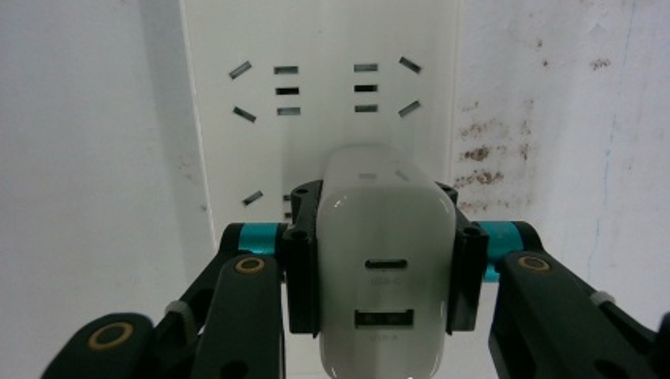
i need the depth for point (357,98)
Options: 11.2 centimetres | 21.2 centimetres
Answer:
11.2 centimetres
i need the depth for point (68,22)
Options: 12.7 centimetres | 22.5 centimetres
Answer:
12.7 centimetres
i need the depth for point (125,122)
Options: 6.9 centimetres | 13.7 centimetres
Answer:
13.7 centimetres
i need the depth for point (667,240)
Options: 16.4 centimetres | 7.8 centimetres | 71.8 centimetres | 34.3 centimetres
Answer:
16.4 centimetres
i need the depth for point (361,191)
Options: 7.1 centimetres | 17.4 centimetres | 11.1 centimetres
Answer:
7.1 centimetres
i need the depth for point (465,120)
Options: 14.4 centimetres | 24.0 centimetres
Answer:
14.4 centimetres
